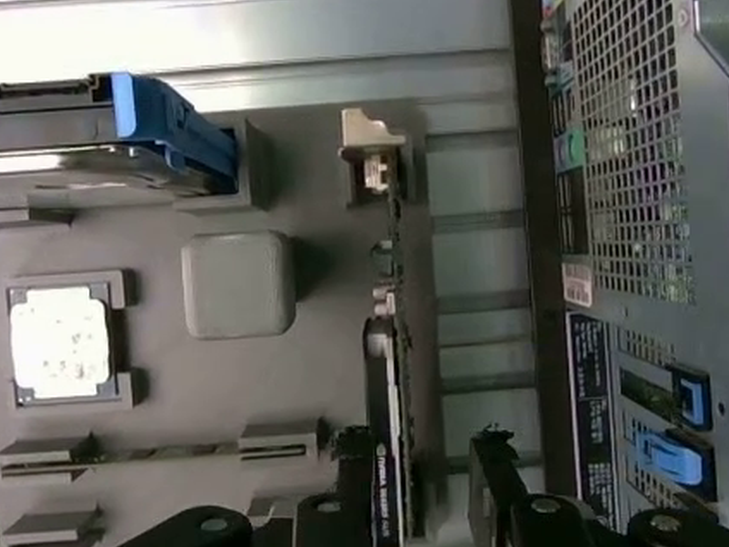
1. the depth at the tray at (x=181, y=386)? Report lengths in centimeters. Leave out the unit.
32.8
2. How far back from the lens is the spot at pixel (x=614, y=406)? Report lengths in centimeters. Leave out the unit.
31.5
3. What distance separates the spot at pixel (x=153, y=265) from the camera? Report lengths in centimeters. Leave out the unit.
32.4
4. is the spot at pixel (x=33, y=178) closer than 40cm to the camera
yes
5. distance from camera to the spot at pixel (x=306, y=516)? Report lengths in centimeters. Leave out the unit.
10.4
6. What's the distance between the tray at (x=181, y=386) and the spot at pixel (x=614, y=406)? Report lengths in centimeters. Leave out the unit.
20.6
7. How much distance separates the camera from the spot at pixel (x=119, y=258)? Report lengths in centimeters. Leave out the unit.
32.4
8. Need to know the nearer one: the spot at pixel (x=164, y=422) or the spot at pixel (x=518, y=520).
spot at pixel (x=518, y=520)
